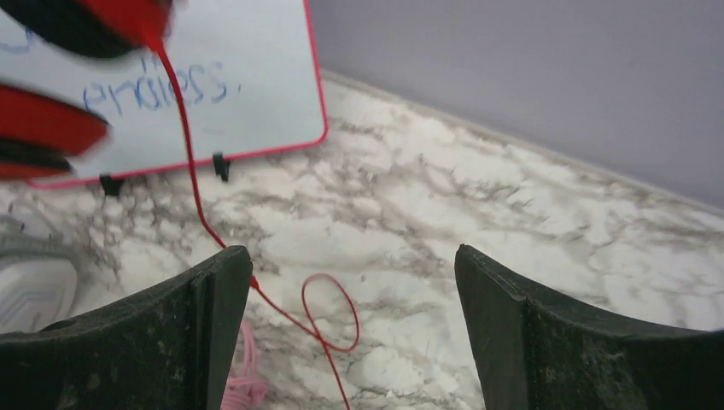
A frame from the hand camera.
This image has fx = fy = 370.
**Question:** How much more distant from the viewpoint is the spot at column 540, row 240 than the spot at column 230, row 283? Reply in plain English.
**Answer:** Roughly 362 mm.

**Question:** From the camera's point of view, is the spot at column 173, row 231 more than 1000 mm away? (yes/no)
**Answer:** no

**Question:** What's the distance to the spot at column 639, row 325 from the camera position? Reply in plain English.
**Answer:** Looks like 73 mm.

**Question:** Quick one: the spot at column 528, row 159 or the spot at column 368, row 359, which is farther out from the camera? Reply in plain English.
**Answer:** The spot at column 528, row 159.

